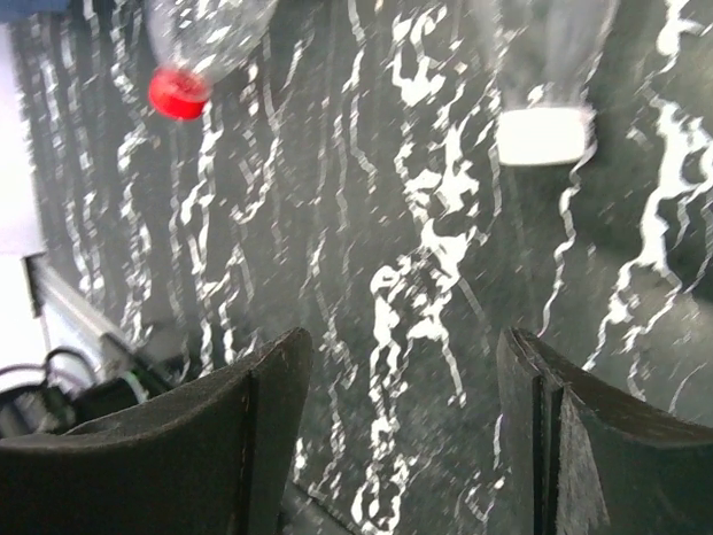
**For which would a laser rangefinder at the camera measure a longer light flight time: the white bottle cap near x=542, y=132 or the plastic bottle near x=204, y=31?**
the plastic bottle

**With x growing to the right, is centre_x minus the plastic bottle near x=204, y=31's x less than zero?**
no

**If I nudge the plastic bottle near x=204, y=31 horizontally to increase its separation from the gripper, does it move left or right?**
left

